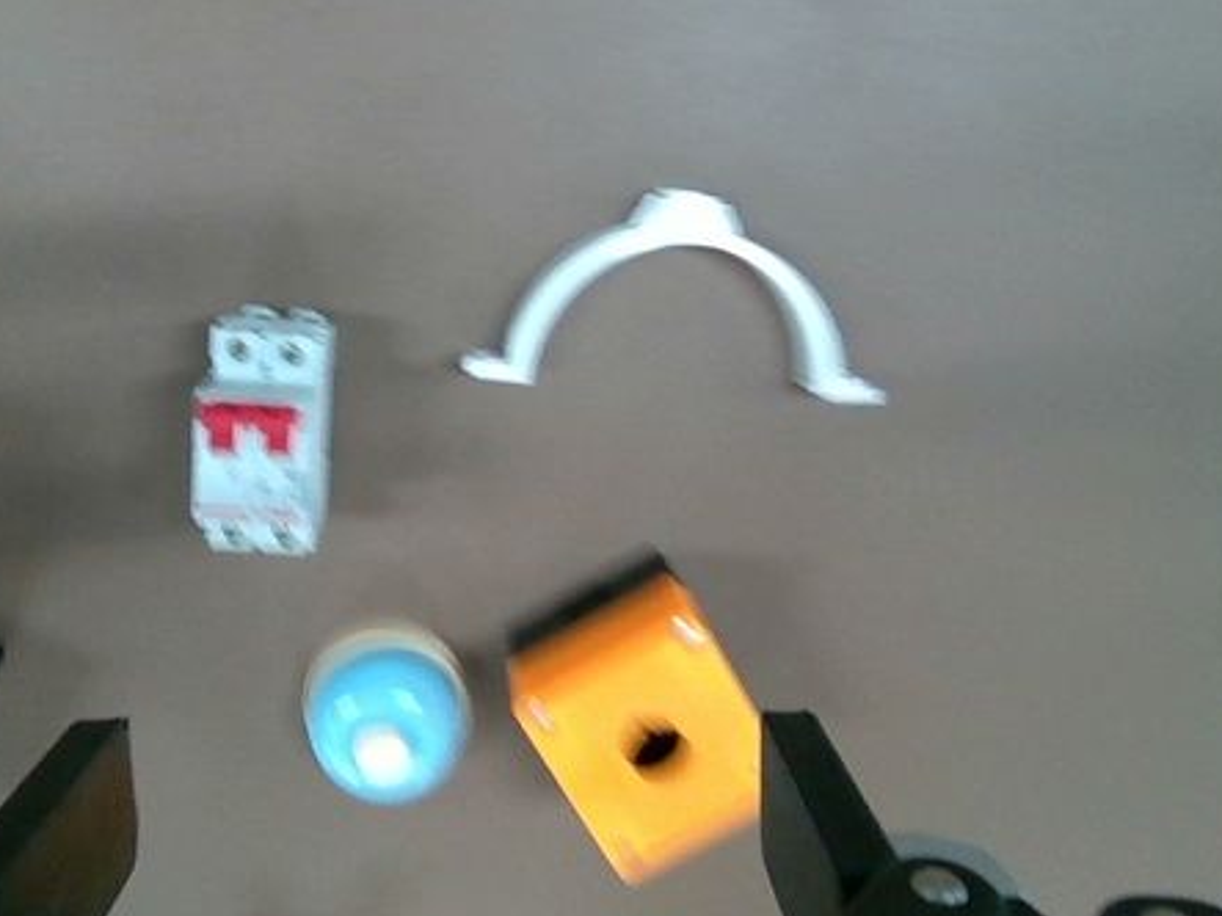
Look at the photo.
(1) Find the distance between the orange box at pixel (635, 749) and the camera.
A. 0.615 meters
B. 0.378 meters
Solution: B. 0.378 meters
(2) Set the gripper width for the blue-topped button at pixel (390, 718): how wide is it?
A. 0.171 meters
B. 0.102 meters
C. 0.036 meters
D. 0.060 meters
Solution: D. 0.060 meters
